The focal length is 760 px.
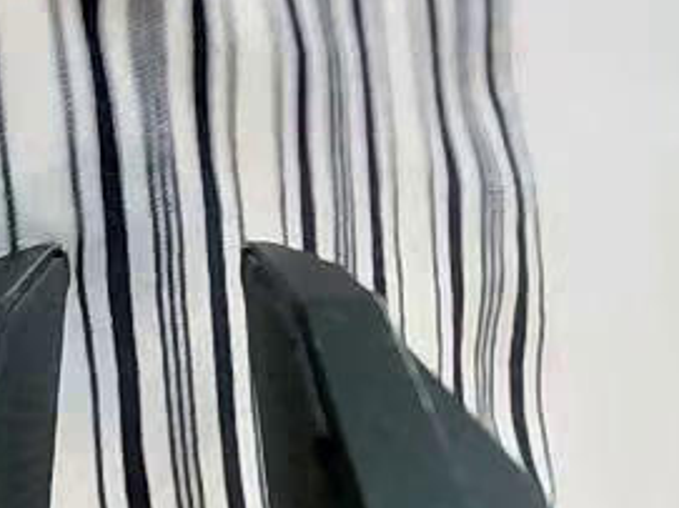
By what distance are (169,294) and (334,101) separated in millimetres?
46

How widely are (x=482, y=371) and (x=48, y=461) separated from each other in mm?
111

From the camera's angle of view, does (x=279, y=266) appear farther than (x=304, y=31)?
No

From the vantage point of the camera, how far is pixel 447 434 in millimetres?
65

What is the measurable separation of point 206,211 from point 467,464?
0.064 meters

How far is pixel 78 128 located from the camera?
0.097 metres

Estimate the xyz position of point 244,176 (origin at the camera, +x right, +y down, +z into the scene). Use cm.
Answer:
(-1.5, -1.2, 12.0)

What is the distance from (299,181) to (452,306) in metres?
0.052

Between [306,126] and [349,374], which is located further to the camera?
[306,126]

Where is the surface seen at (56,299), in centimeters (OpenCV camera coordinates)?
(-3.5, 0.6, 9.0)

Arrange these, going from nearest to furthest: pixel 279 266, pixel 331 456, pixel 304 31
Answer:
pixel 331 456 < pixel 279 266 < pixel 304 31

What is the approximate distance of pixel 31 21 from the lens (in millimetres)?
91

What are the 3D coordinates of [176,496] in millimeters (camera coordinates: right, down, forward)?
(-25, 38, 118)

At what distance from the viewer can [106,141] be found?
10.0 centimetres

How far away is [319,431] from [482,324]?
116 millimetres

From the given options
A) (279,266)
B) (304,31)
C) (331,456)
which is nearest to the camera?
(331,456)

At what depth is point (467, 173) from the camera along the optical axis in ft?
0.555

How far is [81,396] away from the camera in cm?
10.4

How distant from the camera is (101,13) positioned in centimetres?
9.8

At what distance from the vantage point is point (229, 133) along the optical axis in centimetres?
11.7

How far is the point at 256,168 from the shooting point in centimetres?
12.2
